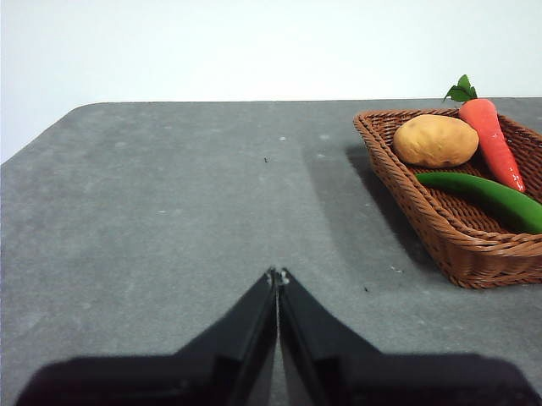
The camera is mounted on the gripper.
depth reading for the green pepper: 362 mm.
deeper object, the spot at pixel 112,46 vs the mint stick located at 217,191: Mint stick not visible.
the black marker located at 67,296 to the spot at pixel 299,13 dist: Not visible.
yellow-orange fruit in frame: 1.
